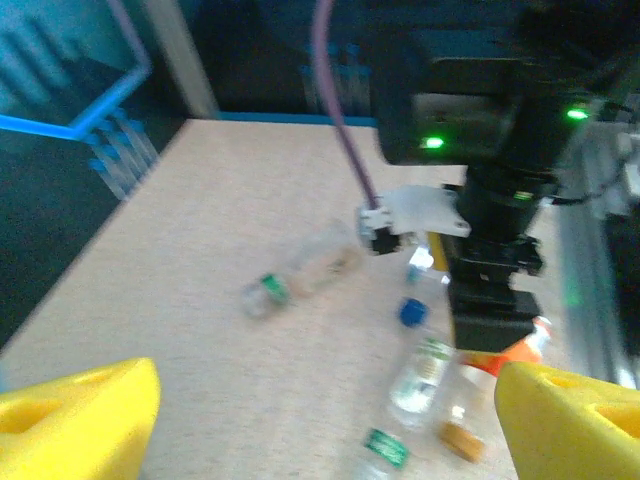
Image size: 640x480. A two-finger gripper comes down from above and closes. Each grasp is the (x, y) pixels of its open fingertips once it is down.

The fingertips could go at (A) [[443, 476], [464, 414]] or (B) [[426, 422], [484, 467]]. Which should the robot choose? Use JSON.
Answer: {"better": "A", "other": "blocked"}

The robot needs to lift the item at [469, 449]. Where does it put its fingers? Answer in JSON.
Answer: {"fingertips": [[448, 465], [466, 426]]}

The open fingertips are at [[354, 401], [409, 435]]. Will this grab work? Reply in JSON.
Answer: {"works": false, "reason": "finger_hits_object"}

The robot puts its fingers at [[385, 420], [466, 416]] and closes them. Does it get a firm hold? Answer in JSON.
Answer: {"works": false, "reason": "blocked"}

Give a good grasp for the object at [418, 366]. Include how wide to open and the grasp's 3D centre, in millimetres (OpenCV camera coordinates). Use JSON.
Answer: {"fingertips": [[395, 373], [451, 405]], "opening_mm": 61, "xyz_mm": [104, 151, 391]}

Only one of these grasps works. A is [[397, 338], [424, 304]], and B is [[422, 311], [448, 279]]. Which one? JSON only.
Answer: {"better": "A", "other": "finger_hits_object"}

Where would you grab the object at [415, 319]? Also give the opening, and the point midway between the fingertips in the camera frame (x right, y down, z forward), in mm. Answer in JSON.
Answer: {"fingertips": [[392, 321], [431, 318]], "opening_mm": 46, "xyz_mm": [109, 95, 462]}

